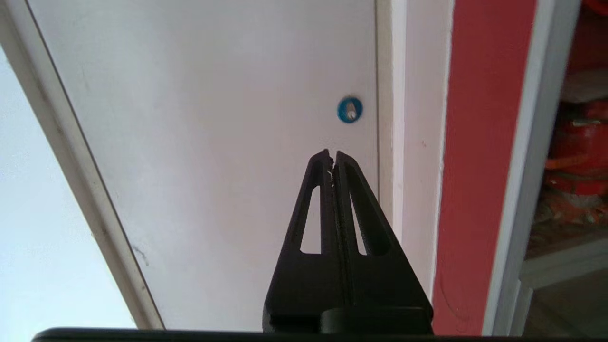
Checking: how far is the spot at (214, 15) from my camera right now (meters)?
The spot at (214, 15) sits about 0.457 meters away.
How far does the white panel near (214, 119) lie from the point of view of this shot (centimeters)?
That's 51.0 centimeters.
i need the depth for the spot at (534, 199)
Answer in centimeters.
Roughly 46.2 centimeters.
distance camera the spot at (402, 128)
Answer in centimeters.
The spot at (402, 128) sits about 57.6 centimeters away.
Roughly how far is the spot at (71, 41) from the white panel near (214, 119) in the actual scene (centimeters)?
It's about 21.6 centimeters.
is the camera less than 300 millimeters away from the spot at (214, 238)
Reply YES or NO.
NO
